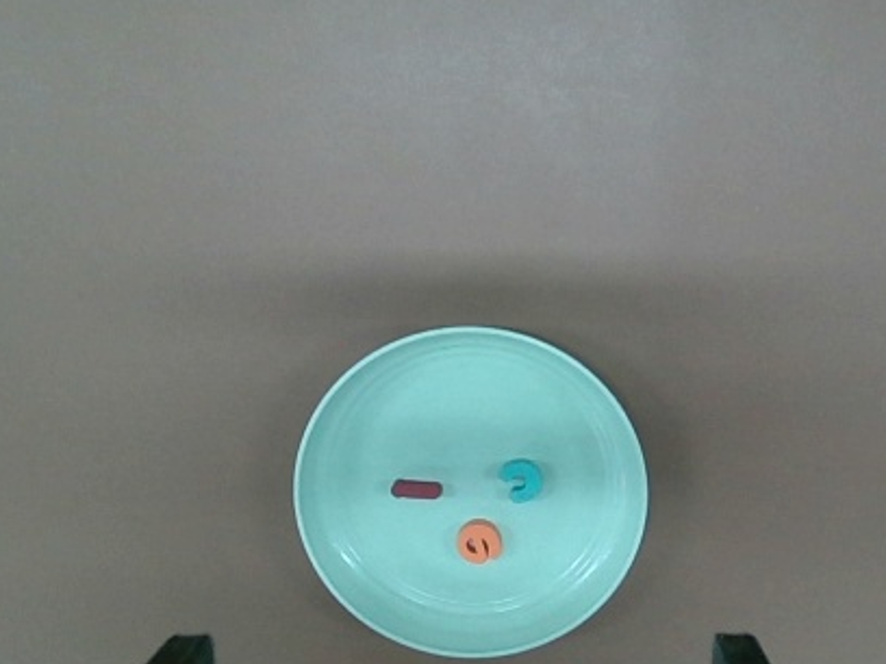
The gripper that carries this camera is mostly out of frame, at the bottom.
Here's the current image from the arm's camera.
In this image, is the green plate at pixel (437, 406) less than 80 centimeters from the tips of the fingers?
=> yep
